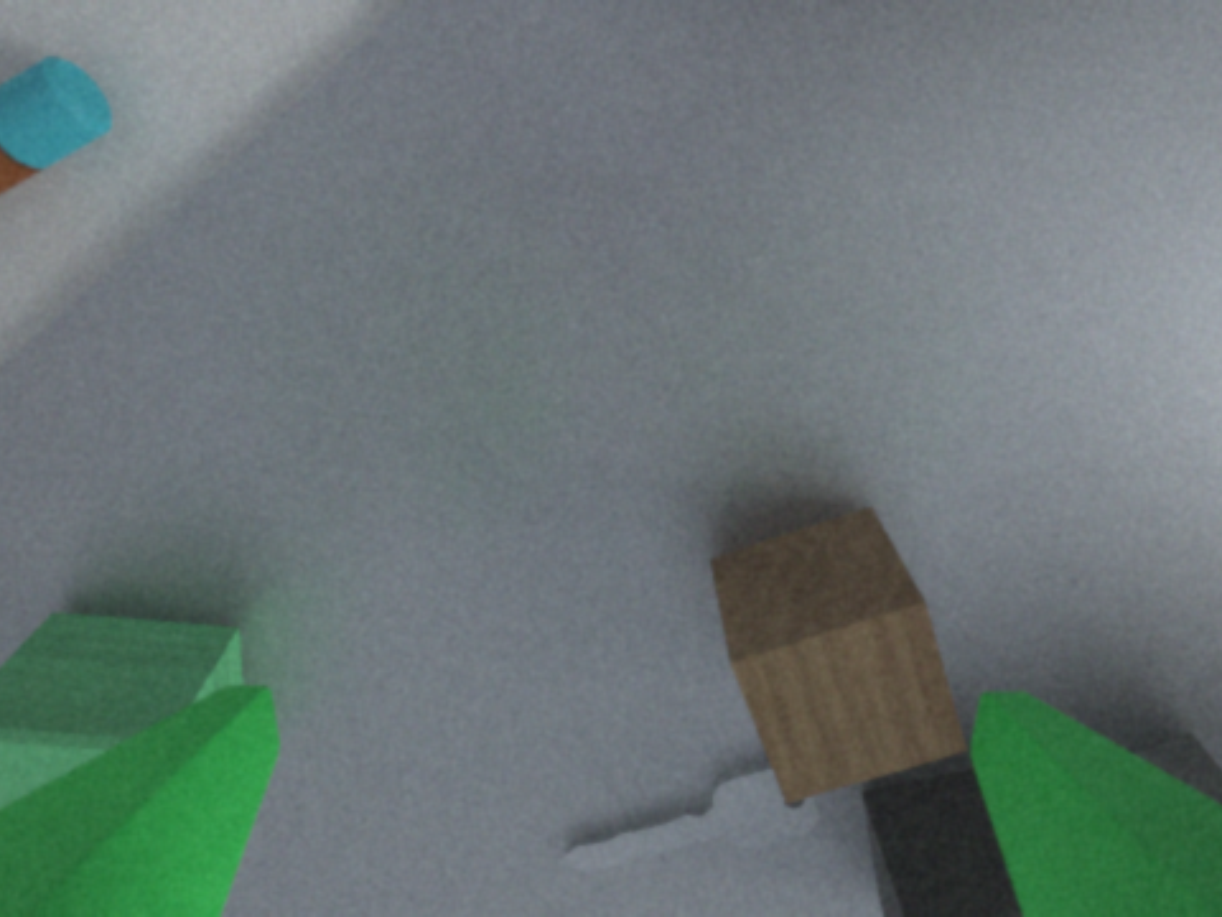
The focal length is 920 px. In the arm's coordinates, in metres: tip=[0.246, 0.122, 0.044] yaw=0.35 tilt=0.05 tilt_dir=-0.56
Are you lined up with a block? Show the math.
Block: at (836, 655)
Going straight down, the gripper lands at: (622, 543)
Gap right in the image ~ 0.029 m
Gap up in the image ~ -0.002 m
Image right, in the arm's axes = (cos(yaw), sin(yaw)) = (cos(0.35), sin(0.35)) = (0.939, 0.343)
Image up, in the arm's axes = (-sin(yaw), cos(yaw)) = (-0.343, 0.939)
Move = gap right * image right + gap up * image up = 0.029 * (0.939, 0.343) + (-0.002) * (-0.343, 0.939) = (0.028, 0.008) m
Goal = tip + move = (0.246, 0.122) + (0.028, 0.008) = (0.274, 0.130) m
Distance to move = sqrt(0.028**2 + 0.008**2) = 0.029 m
Lined up (within 0.02 m)? 0.029 >= 0.02, so no
